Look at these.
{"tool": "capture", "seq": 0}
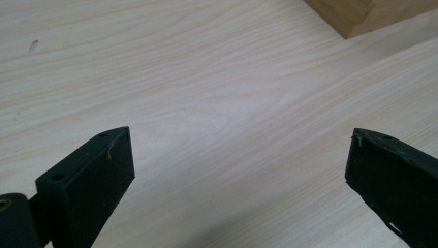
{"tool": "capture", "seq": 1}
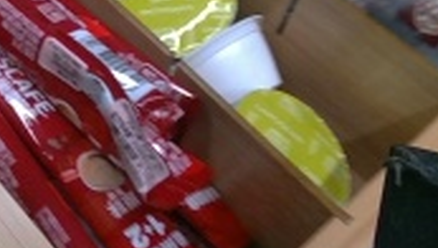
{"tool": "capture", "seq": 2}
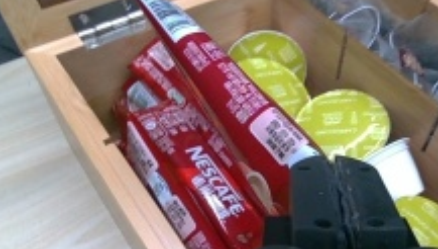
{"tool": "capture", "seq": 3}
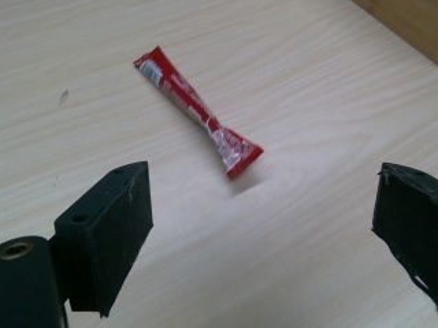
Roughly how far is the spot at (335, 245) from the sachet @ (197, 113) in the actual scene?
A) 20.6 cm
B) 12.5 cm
B) 12.5 cm
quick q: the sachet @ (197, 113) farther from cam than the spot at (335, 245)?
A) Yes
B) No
A) Yes
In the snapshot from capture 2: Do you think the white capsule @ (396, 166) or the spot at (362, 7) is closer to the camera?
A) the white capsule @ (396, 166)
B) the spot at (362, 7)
A) the white capsule @ (396, 166)
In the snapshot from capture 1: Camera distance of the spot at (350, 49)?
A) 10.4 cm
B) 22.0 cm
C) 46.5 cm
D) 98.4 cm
B) 22.0 cm
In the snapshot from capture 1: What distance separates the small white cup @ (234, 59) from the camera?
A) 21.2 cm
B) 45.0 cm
A) 21.2 cm
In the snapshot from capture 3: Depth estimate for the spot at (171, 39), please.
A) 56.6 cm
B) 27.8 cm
B) 27.8 cm
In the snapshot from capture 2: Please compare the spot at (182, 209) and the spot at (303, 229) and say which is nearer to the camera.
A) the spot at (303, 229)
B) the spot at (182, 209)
A) the spot at (303, 229)
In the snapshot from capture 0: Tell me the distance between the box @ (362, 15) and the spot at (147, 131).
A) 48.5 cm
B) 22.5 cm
B) 22.5 cm
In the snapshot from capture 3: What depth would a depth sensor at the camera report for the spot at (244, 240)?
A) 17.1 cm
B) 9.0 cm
A) 17.1 cm
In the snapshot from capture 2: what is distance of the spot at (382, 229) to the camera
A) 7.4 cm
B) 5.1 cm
A) 7.4 cm
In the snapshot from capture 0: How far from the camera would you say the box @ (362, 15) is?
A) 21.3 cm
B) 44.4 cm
A) 21.3 cm
